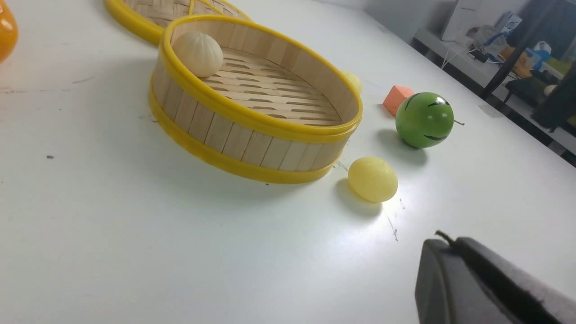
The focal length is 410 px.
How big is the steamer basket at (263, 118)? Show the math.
Physical size: about 20.0 cm
Edge pixels: (158, 57), (343, 146)
Size in the image = sqrt((343 - 158)^2 + (146 - 57)^2) = 205 px
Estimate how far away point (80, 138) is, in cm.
33.3
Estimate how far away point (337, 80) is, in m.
0.502
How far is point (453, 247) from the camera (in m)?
0.108
